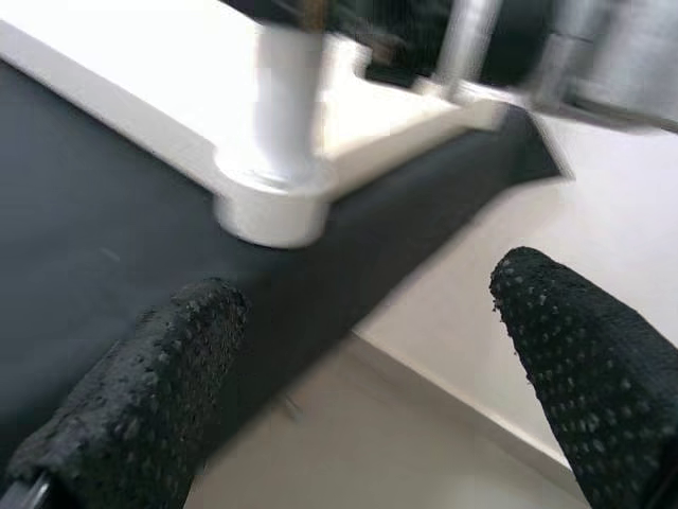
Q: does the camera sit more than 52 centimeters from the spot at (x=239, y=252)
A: no
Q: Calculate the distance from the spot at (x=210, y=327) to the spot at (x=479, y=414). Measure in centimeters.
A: 92.4 centimeters
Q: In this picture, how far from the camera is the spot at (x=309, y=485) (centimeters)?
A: 80.0 centimeters
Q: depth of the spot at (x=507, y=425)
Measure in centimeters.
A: 86.9 centimeters
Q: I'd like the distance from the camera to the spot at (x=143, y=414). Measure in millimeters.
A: 59 millimeters
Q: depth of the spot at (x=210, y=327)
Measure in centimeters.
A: 8.0 centimeters
